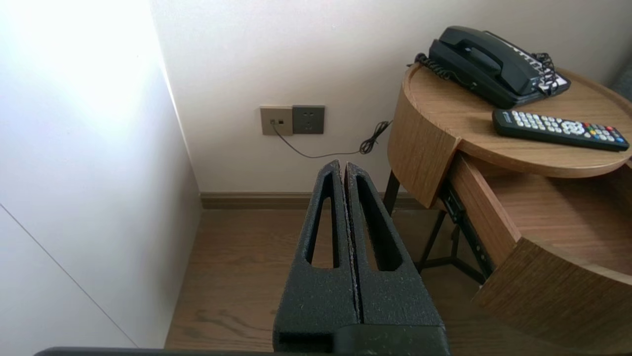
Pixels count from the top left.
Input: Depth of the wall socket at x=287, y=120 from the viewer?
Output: 0.883 meters
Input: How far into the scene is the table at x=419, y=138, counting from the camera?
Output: 0.519 meters
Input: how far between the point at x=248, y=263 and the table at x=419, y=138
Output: 0.603 meters
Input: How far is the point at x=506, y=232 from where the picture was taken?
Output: 0.394 meters
